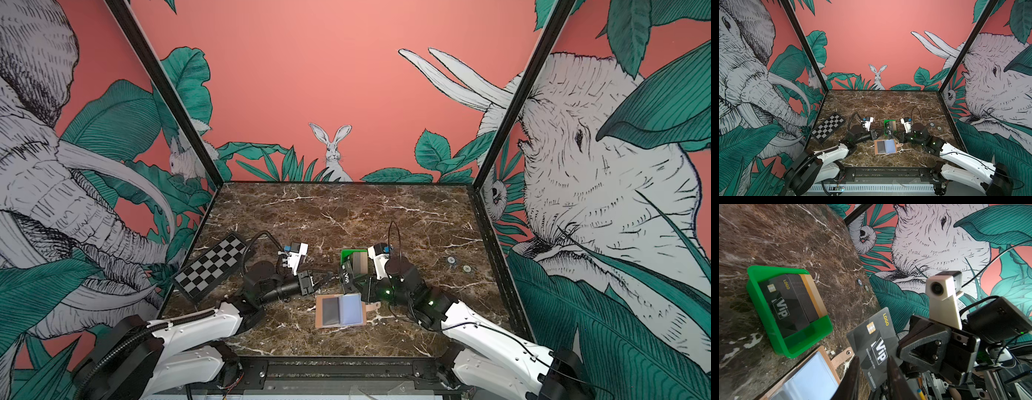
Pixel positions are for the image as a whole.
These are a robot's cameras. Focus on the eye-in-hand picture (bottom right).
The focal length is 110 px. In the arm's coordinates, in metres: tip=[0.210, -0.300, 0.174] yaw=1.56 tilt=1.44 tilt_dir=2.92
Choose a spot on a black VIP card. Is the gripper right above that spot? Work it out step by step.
Black VIP card: pixel (871, 338)
Where the gripper would land: (771, 390)
Offset right in the picture ≈ 0.010 m
Offset up in the picture ≈ 0.027 m
Picture right, in the arm's axes = (cos(yaw), sin(yaw)) = (cos(1.56), sin(1.56)) = (0.011, 1.000)
Picture up, in the arm's axes = (-sin(yaw), cos(yaw)) = (-1.000, 0.011)
Move = offset right × picture right + offset up × picture up = 0.010 × (0.011, 1.000) + 0.027 × (-1.000, 0.011) = (-0.027, 0.010) m
Target = tip + move = (0.210, -0.300) + (-0.027, 0.010) = (0.183, -0.290) m
Length of the move = √((-0.027)² + 0.010²) = 0.029 m
Lined up (within 0.02 m)? 0.029 ≥ 0.02, so no
